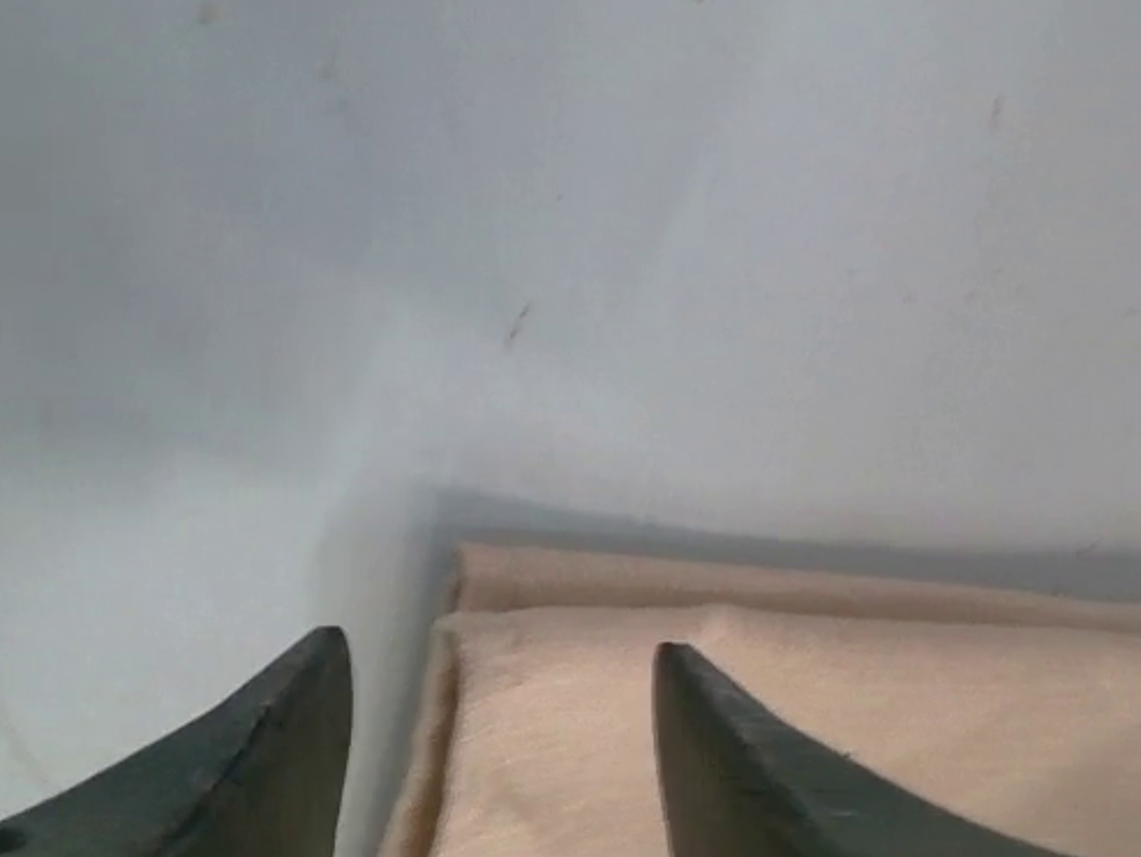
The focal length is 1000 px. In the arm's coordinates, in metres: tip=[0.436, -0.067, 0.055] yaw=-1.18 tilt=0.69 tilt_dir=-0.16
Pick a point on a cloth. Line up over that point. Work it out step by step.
Cloth: pixel (1035, 705)
Going straight down, the gripper lands at: (407, 580)
Offset right in the image ≈ 0.176 m
Offset up in the image ≈ -0.062 m
Image right, in the arm's axes = (cos(yaw), sin(yaw)) = (cos(-1.18), sin(-1.18)) = (0.381, -0.925)
Image up, in the arm's axes = (-sin(yaw), cos(yaw)) = (0.925, 0.381)
Move = offset right × image right + offset up × image up = 0.176 × (0.381, -0.925) + (-0.062) × (0.925, 0.381) = (0.010, -0.186) m
Target = tip + move = (0.436, -0.067) + (0.010, -0.186) = (0.446, -0.253) m
Distance to move = √(0.010² + (-0.186)²) = 0.186 m
Lined up to begin with (within 0.02 m)? 0.186 ≥ 0.02, so no
